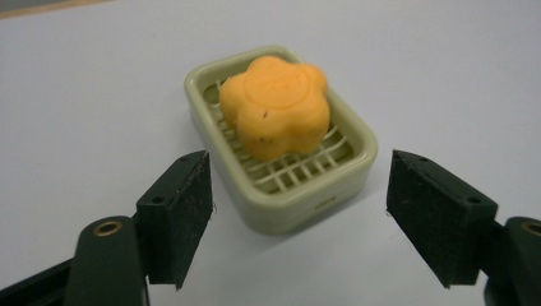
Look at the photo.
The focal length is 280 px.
Hey, how wide's the orange flower-shaped soap located at [273, 97]? 2.3 in
I'm wondering how far the soap dish located at [287, 205] is from the orange flower-shaped soap located at [273, 97]. 2.2 in
